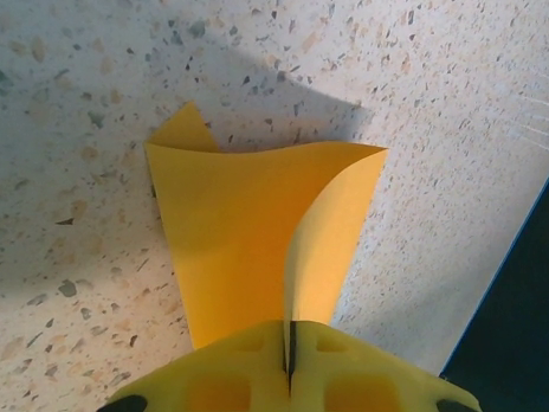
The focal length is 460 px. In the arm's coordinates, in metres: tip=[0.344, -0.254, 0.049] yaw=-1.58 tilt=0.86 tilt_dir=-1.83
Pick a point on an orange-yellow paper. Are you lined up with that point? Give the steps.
Orange-yellow paper: pixel (262, 225)
Where the gripper would land if it went straight down: (186, 262)
Gap right in the picture ≈ 0.019 m
Gap up in the picture ≈ 0.003 m
Picture right, in the arm's axes = (cos(yaw), sin(yaw)) = (cos(-1.58), sin(-1.58)) = (-0.009, -1.000)
Picture up, in the arm's axes = (-sin(yaw), cos(yaw)) = (1.000, -0.009)
Move = gap right × picture right + gap up × picture up = 0.019 × (-0.009, -1.000) + 0.003 × (1.000, -0.009) = (0.003, -0.019) m
New position = tip + move = (0.344, -0.254) + (0.003, -0.019) = (0.347, -0.273) m
Length of the move = √(0.003² + (-0.019)²) = 0.019 m
Lined up (within 0.02 m)? 0.019 < 0.02, so yes
